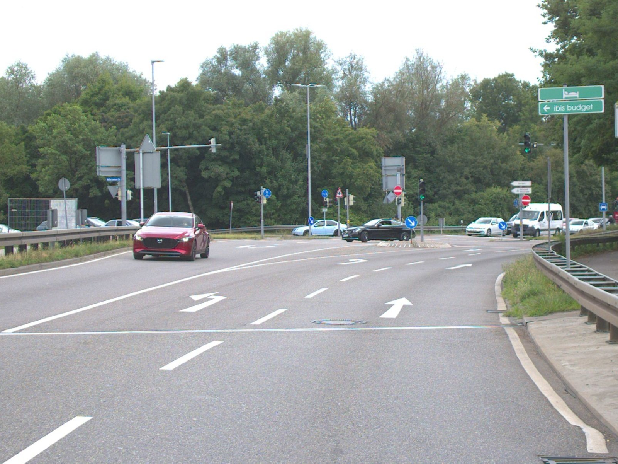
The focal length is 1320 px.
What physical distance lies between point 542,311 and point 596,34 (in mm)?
31632

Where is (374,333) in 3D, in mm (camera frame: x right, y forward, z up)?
(848, 17094, -1302)

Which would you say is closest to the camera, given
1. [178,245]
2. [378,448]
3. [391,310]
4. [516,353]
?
[378,448]

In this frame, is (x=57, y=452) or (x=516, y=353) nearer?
(x=57, y=452)

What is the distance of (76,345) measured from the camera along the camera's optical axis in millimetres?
14770

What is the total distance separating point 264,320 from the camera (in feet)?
61.0

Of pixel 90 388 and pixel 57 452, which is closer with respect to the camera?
pixel 57 452

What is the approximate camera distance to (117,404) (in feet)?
33.6

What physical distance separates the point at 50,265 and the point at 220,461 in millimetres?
23768

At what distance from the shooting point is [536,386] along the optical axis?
469 inches

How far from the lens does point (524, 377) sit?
41.4ft

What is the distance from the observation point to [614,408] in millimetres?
10268

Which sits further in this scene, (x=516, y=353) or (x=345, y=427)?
(x=516, y=353)

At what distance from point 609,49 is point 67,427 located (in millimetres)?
37027

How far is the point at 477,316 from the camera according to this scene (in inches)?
803

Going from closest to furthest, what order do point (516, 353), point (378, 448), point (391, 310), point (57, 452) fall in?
point (57, 452) < point (378, 448) < point (516, 353) < point (391, 310)

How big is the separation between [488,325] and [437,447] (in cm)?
1021

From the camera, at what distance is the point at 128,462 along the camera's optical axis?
314 inches

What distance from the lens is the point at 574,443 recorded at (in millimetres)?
8937

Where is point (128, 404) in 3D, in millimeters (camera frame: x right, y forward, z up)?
(-1406, 10273, -1325)

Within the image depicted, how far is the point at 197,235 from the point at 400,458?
103 ft

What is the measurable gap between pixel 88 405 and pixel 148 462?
7.90 ft

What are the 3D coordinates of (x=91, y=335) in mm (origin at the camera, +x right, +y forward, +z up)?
(-2580, 15699, -1224)
